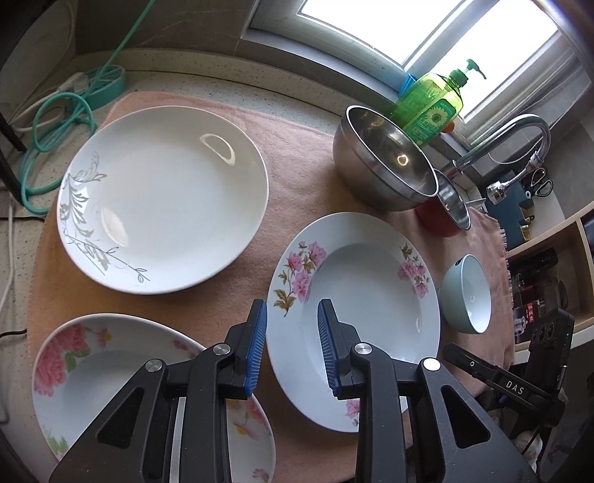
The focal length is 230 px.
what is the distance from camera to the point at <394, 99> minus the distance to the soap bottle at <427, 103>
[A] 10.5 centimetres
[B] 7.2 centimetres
[A]
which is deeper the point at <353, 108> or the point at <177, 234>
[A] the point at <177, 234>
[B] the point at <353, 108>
[B]
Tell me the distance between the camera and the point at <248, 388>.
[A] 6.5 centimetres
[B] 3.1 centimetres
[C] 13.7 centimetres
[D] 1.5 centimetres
[A]
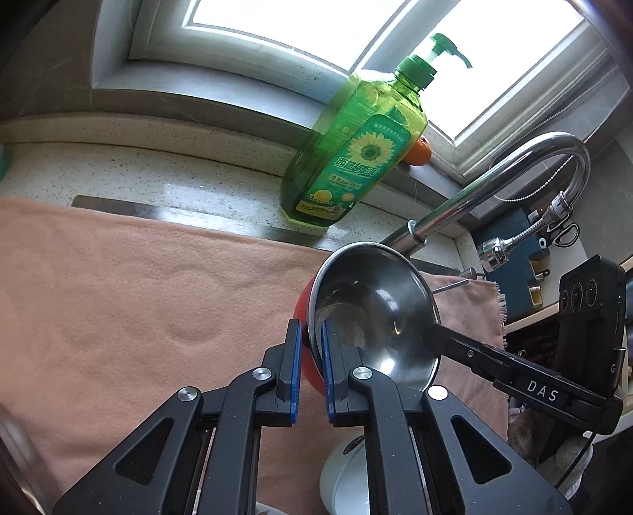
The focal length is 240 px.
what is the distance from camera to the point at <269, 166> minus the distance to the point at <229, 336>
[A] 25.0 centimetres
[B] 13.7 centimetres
[B]
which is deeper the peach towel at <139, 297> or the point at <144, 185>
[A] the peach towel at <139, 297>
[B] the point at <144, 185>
[B]
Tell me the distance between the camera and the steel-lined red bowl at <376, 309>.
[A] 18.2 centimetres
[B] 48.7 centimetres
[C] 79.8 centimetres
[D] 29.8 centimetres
[A]
